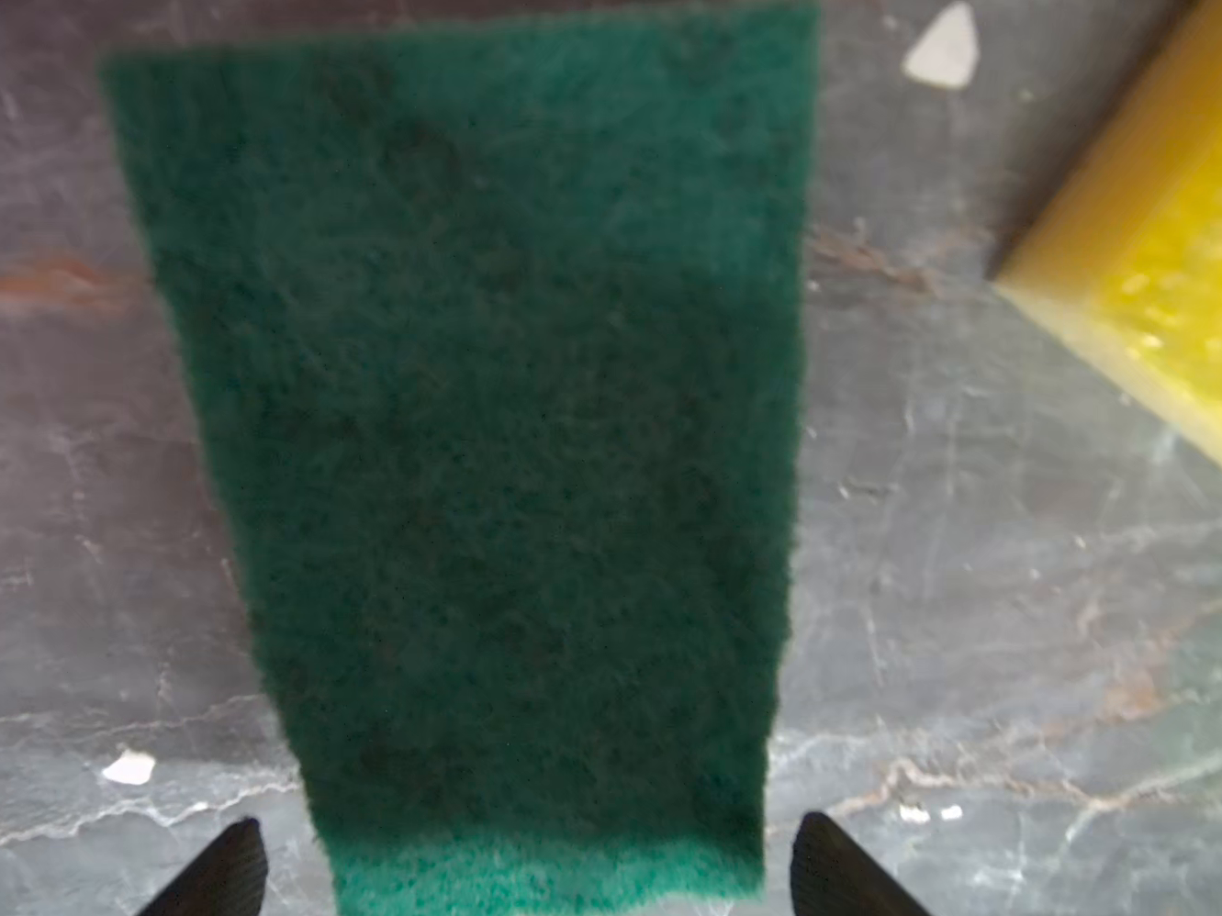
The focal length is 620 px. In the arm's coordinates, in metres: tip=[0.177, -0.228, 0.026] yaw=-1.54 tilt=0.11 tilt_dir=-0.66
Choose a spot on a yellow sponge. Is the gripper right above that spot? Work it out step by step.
Yellow sponge: pixel (1216, 263)
Going straight down, the gripper lands at: (513, 753)
Gap right in the image ≈ 0.081 m
Gap up in the image ≈ 0.080 m
Image right, in the arm's axes = (cos(yaw), sin(yaw)) = (cos(-1.54), sin(-1.54)) = (0.031, -1.000)
Image up, in the arm's axes = (-sin(yaw), cos(yaw)) = (1.000, 0.031)
Move = gap right × image right + gap up × image up = 0.081 × (0.031, -1.000) + 0.080 × (1.000, 0.031) = (0.083, -0.079) m
New position = tip + move = (0.177, -0.228) + (0.083, -0.079) = (0.260, -0.307) m
Length of the move = √(0.083² + (-0.079)²) = 0.115 m
Lined up (within 0.02 m)? 0.115 ≥ 0.02, so no
